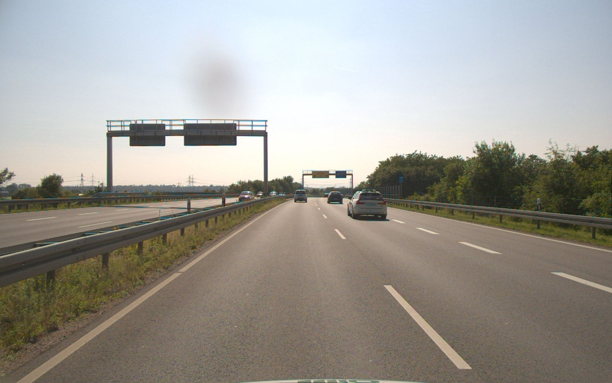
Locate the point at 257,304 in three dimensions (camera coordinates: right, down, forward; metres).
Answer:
(-0.72, 1.49, 6.93)

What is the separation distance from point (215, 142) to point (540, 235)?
1466 inches

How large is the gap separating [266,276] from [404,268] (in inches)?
117

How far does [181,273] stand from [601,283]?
293 inches

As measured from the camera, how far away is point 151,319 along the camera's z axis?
6063mm

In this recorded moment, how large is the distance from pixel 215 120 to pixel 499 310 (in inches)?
1819

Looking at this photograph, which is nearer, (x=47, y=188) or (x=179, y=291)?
(x=179, y=291)

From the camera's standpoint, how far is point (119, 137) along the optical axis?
50.6m

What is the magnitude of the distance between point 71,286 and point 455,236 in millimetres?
13889

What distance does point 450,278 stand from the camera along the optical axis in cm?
928

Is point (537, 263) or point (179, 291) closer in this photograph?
point (179, 291)

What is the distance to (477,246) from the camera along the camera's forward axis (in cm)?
1496

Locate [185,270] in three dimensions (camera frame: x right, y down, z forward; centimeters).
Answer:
(-238, 148, 976)

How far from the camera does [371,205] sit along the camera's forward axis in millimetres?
26839

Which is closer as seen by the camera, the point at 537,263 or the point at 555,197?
the point at 537,263

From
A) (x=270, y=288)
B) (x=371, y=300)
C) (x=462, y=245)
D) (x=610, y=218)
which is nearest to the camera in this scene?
(x=371, y=300)

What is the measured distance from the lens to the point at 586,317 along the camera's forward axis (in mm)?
6511

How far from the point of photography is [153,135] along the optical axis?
50561mm

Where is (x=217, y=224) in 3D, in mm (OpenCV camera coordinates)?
(-3679, 1345, 20170)

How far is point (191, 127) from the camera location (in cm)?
5158

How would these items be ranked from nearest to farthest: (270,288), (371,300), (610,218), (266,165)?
(371,300)
(270,288)
(610,218)
(266,165)

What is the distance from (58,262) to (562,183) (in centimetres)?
2238

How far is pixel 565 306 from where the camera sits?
23.2 ft
